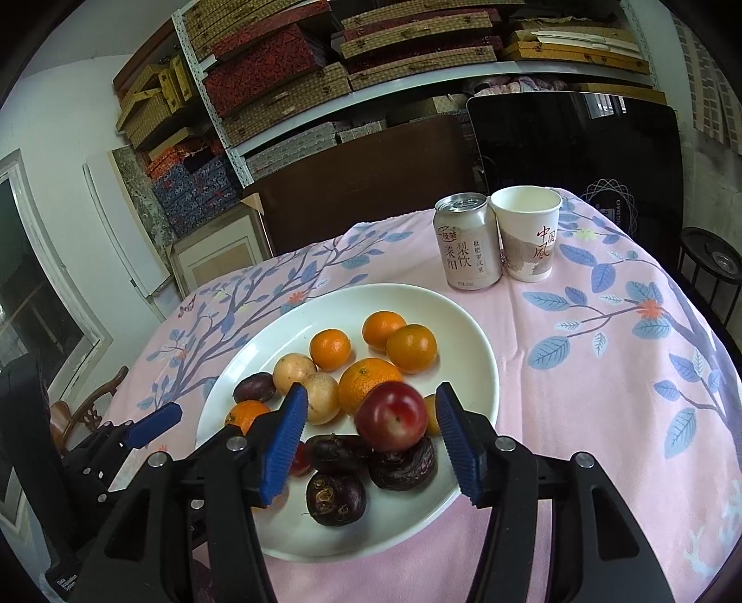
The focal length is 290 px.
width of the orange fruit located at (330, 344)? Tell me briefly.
Something like 0.037 meters.
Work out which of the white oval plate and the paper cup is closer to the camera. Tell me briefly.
The closer one is the white oval plate.
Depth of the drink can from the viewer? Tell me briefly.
Approximately 0.243 meters.
